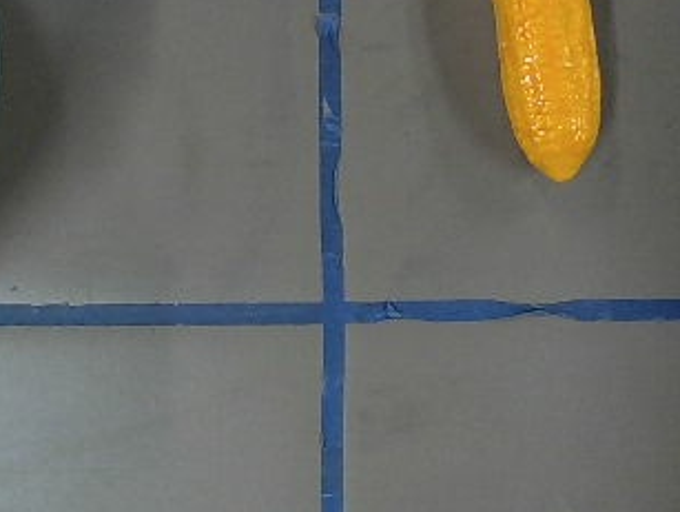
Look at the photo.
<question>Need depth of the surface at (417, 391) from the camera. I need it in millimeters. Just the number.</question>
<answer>474</answer>
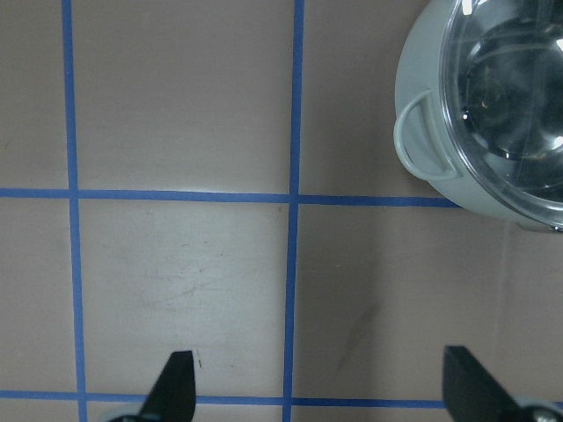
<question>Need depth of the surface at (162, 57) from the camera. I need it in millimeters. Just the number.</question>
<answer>425</answer>
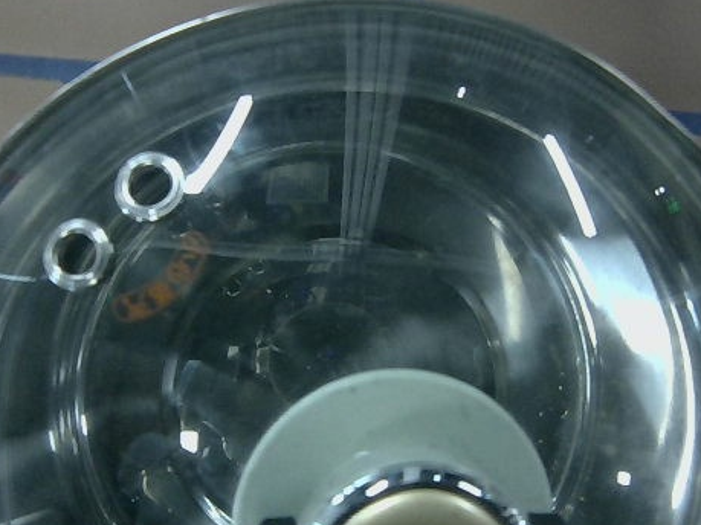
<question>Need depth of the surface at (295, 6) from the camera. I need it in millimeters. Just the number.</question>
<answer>181</answer>
